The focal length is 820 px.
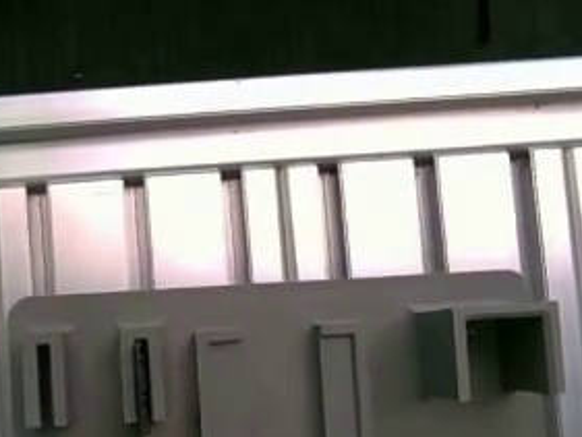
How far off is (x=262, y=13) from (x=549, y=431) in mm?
933

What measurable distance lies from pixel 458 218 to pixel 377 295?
0.048 metres

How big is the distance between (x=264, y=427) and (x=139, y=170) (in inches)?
4.48

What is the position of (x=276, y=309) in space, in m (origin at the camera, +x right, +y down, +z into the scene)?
(-0.006, 0.036, 0.325)

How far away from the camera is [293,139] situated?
34.5 centimetres

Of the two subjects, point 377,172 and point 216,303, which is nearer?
point 216,303

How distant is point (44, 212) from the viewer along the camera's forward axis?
0.325 metres

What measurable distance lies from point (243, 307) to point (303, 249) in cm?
3.5

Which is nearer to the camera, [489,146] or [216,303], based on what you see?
[216,303]

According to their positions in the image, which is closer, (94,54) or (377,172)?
(377,172)

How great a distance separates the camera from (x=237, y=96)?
0.342 metres

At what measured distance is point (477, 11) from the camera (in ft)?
4.080

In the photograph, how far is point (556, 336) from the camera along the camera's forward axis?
30.5cm

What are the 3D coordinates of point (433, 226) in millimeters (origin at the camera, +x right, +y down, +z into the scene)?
(57, 4, 353)

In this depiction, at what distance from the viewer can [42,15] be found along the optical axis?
113.1cm

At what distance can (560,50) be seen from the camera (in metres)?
1.257

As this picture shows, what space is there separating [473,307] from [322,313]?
0.191 ft

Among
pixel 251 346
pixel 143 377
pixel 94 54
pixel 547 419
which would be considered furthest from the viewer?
pixel 94 54

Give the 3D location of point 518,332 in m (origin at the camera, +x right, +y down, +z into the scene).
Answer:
(0.084, 0.043, 0.323)

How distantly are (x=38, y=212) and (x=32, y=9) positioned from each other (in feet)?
2.928

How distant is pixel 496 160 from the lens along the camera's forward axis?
1.177 ft

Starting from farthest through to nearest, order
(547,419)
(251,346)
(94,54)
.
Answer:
1. (94,54)
2. (547,419)
3. (251,346)

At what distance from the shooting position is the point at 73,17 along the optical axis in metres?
1.138
